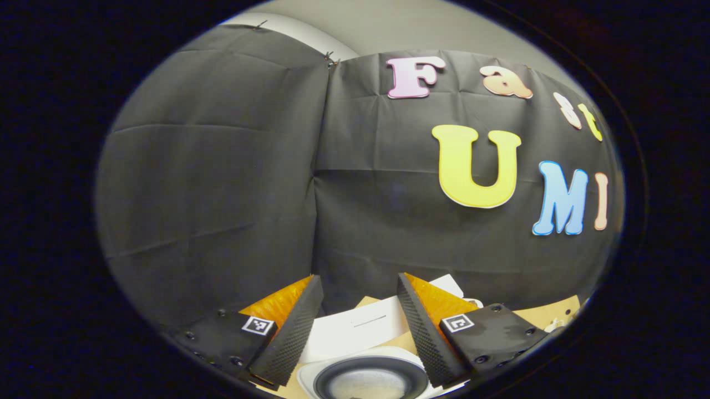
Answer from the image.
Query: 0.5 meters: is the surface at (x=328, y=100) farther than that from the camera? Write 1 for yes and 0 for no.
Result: 1
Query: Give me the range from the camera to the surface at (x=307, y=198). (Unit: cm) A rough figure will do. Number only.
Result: 80
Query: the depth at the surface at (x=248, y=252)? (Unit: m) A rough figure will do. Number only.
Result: 0.56
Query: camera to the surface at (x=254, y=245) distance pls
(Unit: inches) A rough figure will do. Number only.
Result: 23
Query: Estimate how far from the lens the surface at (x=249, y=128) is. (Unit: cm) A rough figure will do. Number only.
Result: 52
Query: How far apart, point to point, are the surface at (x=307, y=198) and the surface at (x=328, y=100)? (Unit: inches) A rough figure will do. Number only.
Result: 24
